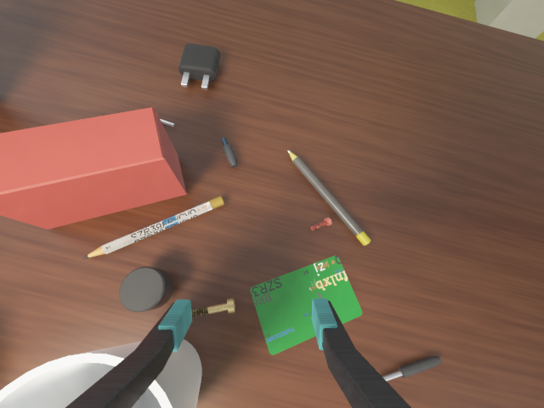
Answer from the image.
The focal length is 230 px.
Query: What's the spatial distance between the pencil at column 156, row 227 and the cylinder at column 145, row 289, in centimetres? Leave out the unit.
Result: 5.3
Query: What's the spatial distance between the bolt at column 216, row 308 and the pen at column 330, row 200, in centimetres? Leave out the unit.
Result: 14.0
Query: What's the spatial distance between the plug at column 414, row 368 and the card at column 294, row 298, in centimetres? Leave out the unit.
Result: 10.7
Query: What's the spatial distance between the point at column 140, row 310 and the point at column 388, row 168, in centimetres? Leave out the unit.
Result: 26.6
